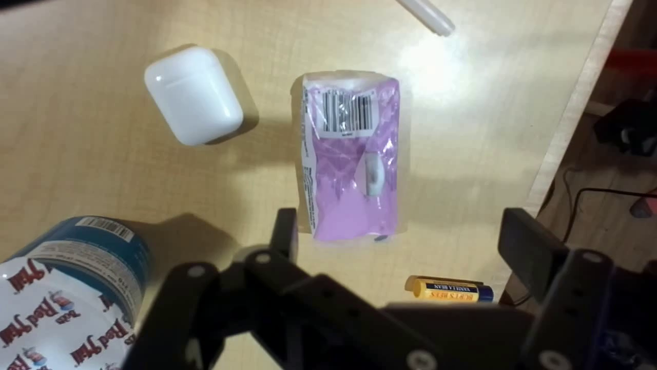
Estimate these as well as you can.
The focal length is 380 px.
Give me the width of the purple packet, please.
65mm
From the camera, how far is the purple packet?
250mm
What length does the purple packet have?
114mm
